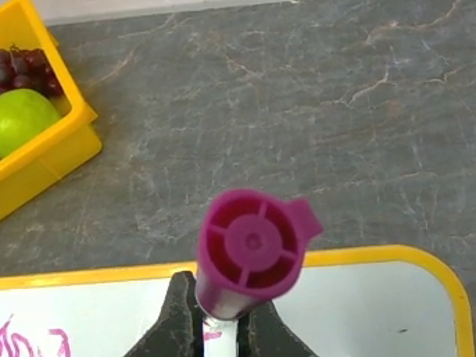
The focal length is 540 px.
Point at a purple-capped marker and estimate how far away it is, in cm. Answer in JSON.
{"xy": [256, 235], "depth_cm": 7.7}
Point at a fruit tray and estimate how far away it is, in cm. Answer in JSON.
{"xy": [68, 145], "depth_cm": 50.2}
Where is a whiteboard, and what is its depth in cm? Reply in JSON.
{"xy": [382, 313], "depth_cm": 20.1}
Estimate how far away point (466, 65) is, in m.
0.44
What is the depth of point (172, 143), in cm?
50.8
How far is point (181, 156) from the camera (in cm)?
49.7
